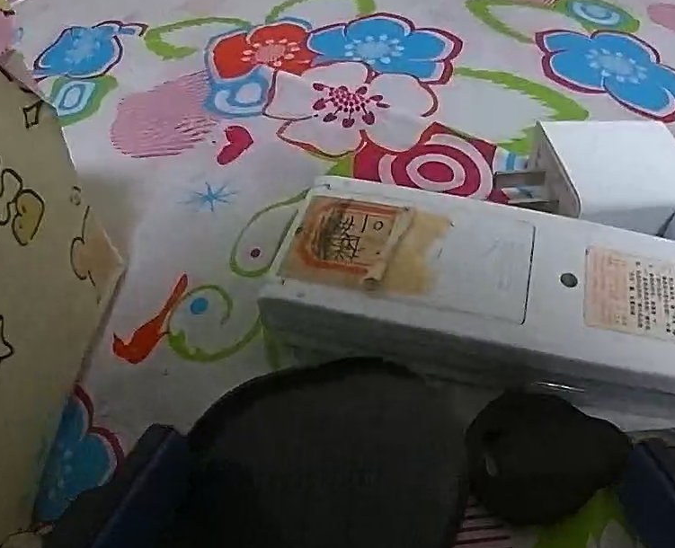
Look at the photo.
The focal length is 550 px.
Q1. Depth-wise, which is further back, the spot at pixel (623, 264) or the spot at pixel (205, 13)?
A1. The spot at pixel (205, 13)

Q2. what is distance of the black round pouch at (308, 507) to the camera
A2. 10.0cm

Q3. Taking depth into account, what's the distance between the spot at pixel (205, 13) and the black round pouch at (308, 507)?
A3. 27.8cm

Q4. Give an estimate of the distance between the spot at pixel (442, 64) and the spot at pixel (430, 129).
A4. 5.2cm

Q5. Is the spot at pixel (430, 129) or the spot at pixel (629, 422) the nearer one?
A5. The spot at pixel (629, 422)

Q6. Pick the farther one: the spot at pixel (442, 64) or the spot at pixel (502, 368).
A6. The spot at pixel (442, 64)

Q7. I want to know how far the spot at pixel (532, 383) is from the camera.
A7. 11.7cm

